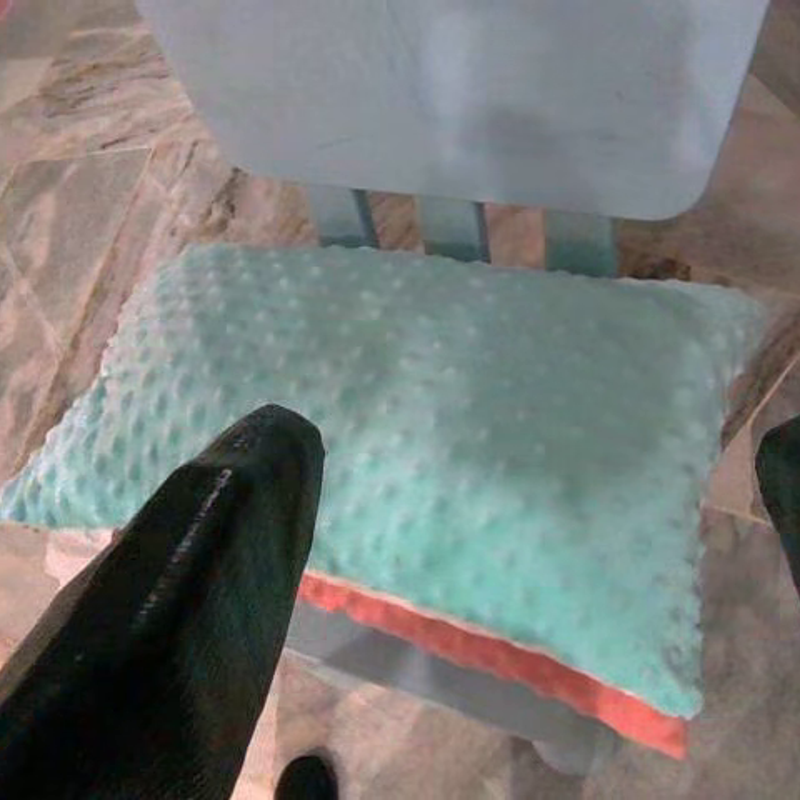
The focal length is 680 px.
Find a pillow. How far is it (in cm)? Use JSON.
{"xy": [517, 420], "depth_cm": 34.2}
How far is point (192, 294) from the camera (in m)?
0.442
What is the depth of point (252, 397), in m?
0.379
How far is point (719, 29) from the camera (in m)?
0.301
